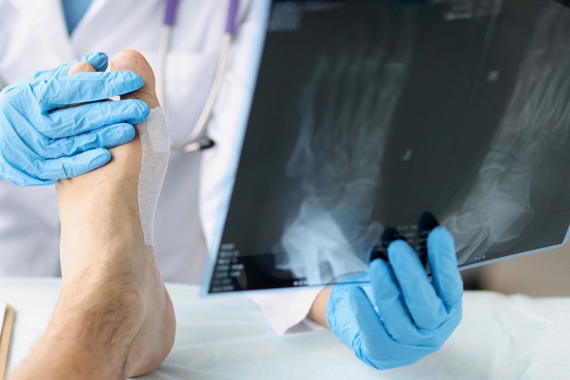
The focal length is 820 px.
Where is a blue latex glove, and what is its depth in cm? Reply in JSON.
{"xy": [49, 131], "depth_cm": 63.3}
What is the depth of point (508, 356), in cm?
64.9
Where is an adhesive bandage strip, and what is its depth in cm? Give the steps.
Pixel: (151, 168)
Opposite edges: (145, 244), (157, 106)
Span in the image = √((157 - 145)² + (244 - 106)²) = 139 px
Physical span ≈ 10.6 cm
Distance from the camera = focal length · physical span / span in the image = 820 · 10.6 / 139 = 62.5 cm
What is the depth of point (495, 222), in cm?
56.6
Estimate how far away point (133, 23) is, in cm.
80.6
